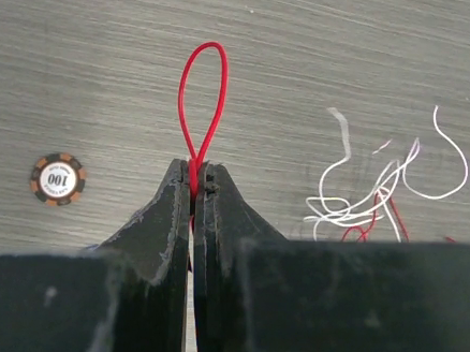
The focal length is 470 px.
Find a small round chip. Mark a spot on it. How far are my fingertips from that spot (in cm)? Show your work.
Where the fingertips would meet: at (199, 172), depth: about 14.9 cm
Small round chip: at (59, 173), depth: about 35.7 cm
Forward = object depth - fingertip depth = 35.7 - 14.9 = 20.8 cm
Right of the fingertips: about -11.2 cm
Down from the fingertips: about 2.7 cm
Distance = sqrt(forward^2 + right^2 + down^2) = sqrt(20.8^2 + (-11.2)^2 + 2.7^2) = 23.8 cm
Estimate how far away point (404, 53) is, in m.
0.454
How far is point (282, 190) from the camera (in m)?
0.407
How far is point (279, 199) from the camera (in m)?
0.405
